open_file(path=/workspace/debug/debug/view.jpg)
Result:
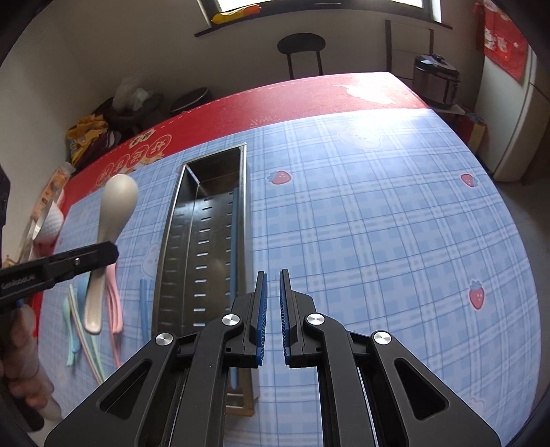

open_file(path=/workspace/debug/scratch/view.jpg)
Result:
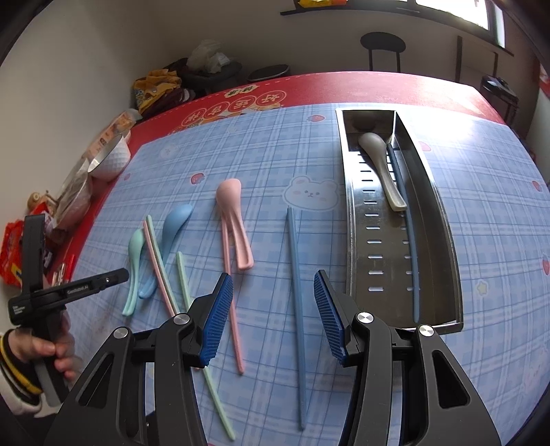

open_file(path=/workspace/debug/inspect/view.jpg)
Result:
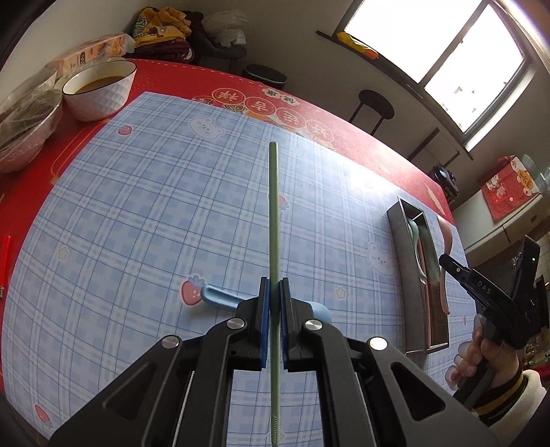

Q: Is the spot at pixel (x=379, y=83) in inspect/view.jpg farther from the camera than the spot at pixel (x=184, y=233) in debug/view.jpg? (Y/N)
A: Y
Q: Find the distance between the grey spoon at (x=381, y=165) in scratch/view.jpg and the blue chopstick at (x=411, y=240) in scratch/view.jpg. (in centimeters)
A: around 9.9 centimeters
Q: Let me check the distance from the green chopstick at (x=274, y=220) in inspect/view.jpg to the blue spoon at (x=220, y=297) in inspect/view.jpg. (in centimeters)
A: around 9.9 centimeters
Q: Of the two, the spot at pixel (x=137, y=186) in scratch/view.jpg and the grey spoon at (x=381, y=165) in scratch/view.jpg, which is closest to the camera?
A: the grey spoon at (x=381, y=165) in scratch/view.jpg
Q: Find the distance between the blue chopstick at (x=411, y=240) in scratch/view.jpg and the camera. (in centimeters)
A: around 17.5 centimeters
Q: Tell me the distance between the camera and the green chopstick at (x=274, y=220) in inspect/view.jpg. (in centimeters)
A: around 13.4 centimeters
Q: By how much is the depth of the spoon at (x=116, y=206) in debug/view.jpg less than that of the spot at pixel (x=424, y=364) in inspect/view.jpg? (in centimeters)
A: 9.5 centimeters
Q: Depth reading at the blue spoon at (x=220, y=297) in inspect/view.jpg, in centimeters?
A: around 18.5 centimeters
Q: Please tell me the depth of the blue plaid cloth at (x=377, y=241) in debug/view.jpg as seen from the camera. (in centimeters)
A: around 19.0 centimeters
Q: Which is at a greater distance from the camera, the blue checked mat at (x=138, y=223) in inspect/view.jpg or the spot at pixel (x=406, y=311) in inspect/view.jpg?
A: the spot at pixel (x=406, y=311) in inspect/view.jpg
